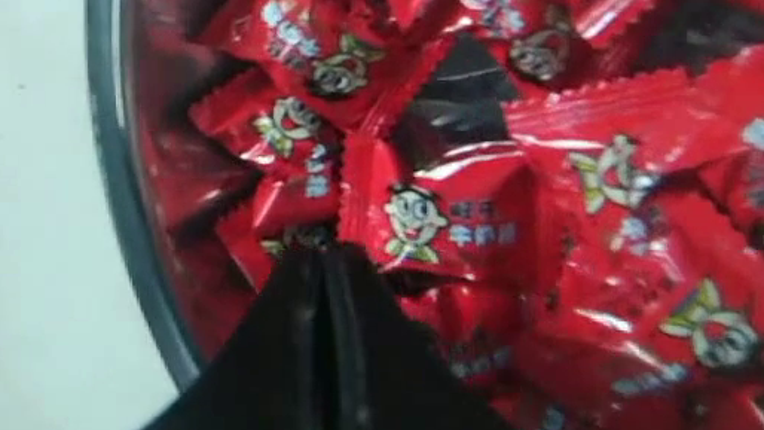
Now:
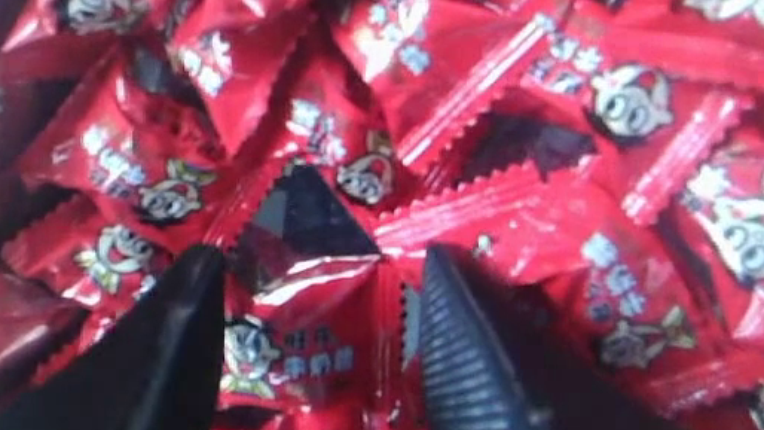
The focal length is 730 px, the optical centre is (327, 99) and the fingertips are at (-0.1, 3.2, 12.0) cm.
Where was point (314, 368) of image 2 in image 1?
[479, 238]
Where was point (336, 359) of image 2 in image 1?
[500, 232]
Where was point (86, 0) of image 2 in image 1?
out of view
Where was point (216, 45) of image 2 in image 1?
out of view
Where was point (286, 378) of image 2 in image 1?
[451, 246]
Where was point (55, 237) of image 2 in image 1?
[235, 104]
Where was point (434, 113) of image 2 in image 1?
out of view
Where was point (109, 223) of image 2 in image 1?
[282, 95]
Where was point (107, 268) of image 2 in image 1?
[282, 134]
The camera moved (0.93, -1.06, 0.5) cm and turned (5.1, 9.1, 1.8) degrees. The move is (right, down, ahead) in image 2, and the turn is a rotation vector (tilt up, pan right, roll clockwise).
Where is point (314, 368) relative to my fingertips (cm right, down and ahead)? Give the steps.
In image 1: (479, 238)
Lens distortion: small
Without the rotation = (479, 238) rotated by (-5.1, -9.1, -1.8) degrees = (368, 300)
Disparity in y = 300 - 368 = -68 px
Pixels from centre = 300 - 99 = 201 px
Depth = (focal length * move down - pixels from centre * move ahead) / disparity = (730 * (-1.06) - 201 * 0.5) / (-68) = (-773.8 - 100.5) / (-68) = -874.3 / (-68) = 12.9 cm
Right of the camera = (x - centre x) * depth / focal length = (314 - 327) * 12.9 / 730 = -0.2 cm
Down from the camera = (y - centre y) * depth / focal length = (368 - 99) * 12.9 / 730 = 4.8 cm
From the fingertips = (right, down, depth) - fingertips = (-0.2, 4.8, 12.9) - (-0.1, 3.2, 12.0) = (-0.1, 1.6, 0.9) cm
Between the fingers? maybe
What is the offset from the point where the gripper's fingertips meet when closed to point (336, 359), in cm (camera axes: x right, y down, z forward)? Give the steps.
In image 1: (500, 232)
Lens distortion: small
Without the rotation = (500, 232) rotated by (-5.1, -9.1, -1.8) degrees = (388, 293)
Disparity in y = 293 - 359 = -66 px
Pixels from centre = 293 - 99 = 194 px
Depth = (focal length * move down - pixels from centre * move ahead) / disparity = (730 * (-1.06) - 194 * 0.5) / (-66) = (-773.8 - 97) / (-66) = -870.8 / (-66) = 13.2 cm
Right of the camera = (x - centre x) * depth / focal length = (336 - 327) * 13.2 / 730 = 0.2 cm
Down from the camera = (y - centre y) * depth / focal length = (359 - 99) * 13.2 / 730 = 4.7 cm
From the fingertips = (right, down, depth) - fingertips = (0.2, 4.7, 13.2) - (-0.1, 3.2, 12.0) = (0.3, 1.5, 1.2) cm
Between the fingers? maybe
